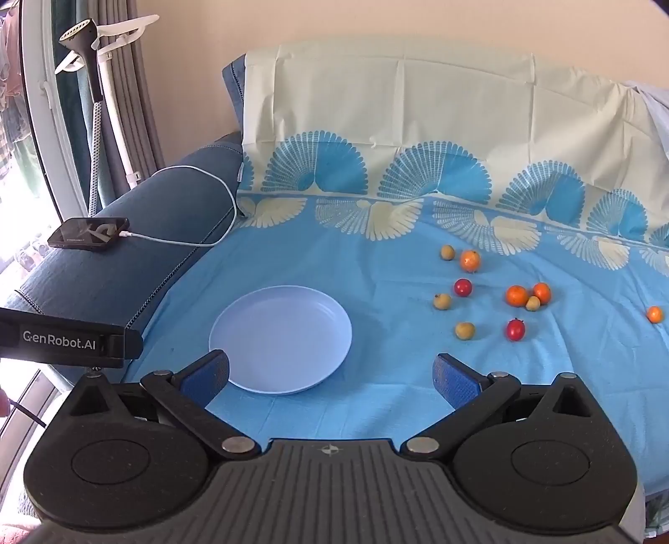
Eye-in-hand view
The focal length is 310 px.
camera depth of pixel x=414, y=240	24.0 inches.
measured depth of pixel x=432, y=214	25.6 inches.
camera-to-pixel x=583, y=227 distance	24.0 inches.
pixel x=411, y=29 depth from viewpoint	23.1 inches.
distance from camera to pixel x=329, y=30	25.3 inches.
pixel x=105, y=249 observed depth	14.6 inches.
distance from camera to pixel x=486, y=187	24.0 inches.
